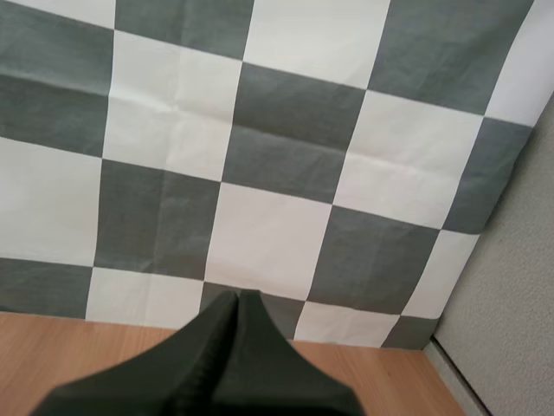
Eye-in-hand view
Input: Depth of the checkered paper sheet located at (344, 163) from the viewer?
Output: 18.0 in
